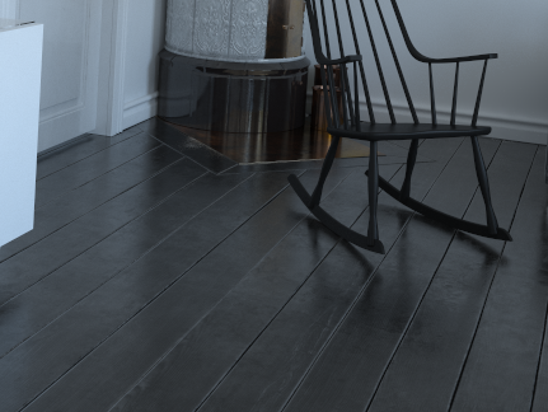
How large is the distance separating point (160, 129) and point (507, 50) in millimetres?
1755

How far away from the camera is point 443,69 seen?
568 centimetres

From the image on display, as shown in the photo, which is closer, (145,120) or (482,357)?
(482,357)

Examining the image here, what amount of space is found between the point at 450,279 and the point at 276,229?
654mm

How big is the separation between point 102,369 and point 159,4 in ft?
9.89

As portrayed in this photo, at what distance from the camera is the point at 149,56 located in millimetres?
5462

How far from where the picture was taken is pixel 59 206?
4015mm

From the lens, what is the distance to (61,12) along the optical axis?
15.1ft

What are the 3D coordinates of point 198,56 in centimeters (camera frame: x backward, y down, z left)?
(-531, -70, 36)

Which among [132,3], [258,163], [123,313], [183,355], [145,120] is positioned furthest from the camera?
[145,120]

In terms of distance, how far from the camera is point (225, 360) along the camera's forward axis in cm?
290

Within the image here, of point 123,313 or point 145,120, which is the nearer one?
point 123,313

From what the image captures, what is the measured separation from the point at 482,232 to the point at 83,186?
4.84ft

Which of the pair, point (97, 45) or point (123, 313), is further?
point (97, 45)

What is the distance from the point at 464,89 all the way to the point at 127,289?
2858 mm

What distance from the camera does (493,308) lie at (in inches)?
134

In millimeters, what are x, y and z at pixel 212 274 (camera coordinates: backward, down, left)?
(-3483, 199, 185)

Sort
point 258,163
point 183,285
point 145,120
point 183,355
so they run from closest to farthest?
1. point 183,355
2. point 183,285
3. point 258,163
4. point 145,120

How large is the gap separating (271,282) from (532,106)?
102 inches

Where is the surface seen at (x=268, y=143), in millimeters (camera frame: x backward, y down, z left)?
(-5203, -286, 23)

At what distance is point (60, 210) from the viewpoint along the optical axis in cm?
397

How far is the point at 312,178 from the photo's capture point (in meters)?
4.65

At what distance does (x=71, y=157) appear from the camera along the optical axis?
4.70 m
